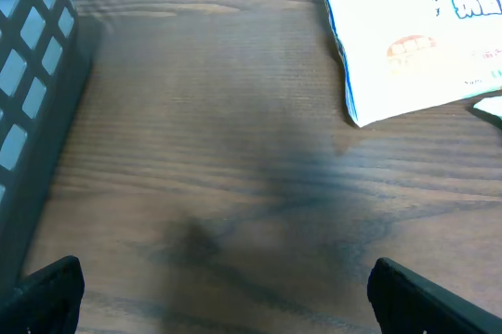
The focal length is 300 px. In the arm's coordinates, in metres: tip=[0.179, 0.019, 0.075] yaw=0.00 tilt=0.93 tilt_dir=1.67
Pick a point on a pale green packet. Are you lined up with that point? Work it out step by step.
Pale green packet: at (501, 106)
Where the gripper would land if lowered straight down: (241, 294)
Gap right in the picture ≈ 0.164 m
Gap up in the picture ≈ 0.107 m
Picture right, in the arm's axes = (cos(yaw), sin(yaw)) = (cos(0.00), sin(0.00)) = (1.000, 0.000)
Picture up, in the arm's axes = (-sin(yaw), cos(yaw)) = (0.000, 1.000)
Move = gap right × picture right + gap up × picture up = 0.164 × (1.000, 0.000) + 0.107 × (0.000, 1.000) = (0.164, 0.107) m
Target = tip + move = (0.179, 0.019) + (0.164, 0.107) = (0.343, 0.126) m
Length of the move = √(0.164² + 0.107²) = 0.196 m
Lined up (within 0.02 m)? 0.196 ≥ 0.02, so no
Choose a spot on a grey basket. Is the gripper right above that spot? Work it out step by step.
Grey basket: at (7, 63)
Where the gripper would land if lowered straight down: (241, 294)
Gap right in the picture ≈ -0.119 m
Gap up in the picture ≈ 0.110 m
Picture right, in the arm's axes = (cos(yaw), sin(yaw)) = (cos(0.00), sin(0.00)) = (1.000, 0.000)
Picture up, in the arm's axes = (-sin(yaw), cos(yaw)) = (0.000, 1.000)
Move = gap right × picture right + gap up × picture up = -0.119 × (1.000, 0.000) + 0.110 × (0.000, 1.000) = (-0.119, 0.110) m
Target = tip + move = (0.179, 0.019) + (-0.119, 0.110) = (0.060, 0.129) m
Length of the move = √((-0.119)² + 0.110²) = 0.162 m
Lined up (within 0.02 m)? 0.162 ≥ 0.02, so no
